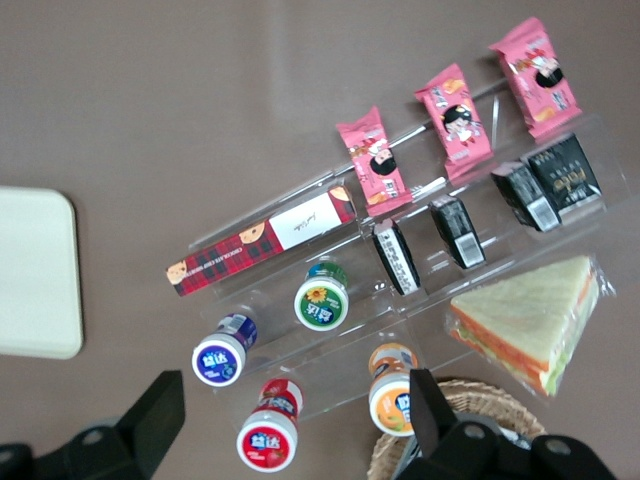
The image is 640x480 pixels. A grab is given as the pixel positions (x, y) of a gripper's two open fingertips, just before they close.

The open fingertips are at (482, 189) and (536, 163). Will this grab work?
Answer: Yes

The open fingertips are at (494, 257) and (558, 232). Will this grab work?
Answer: No

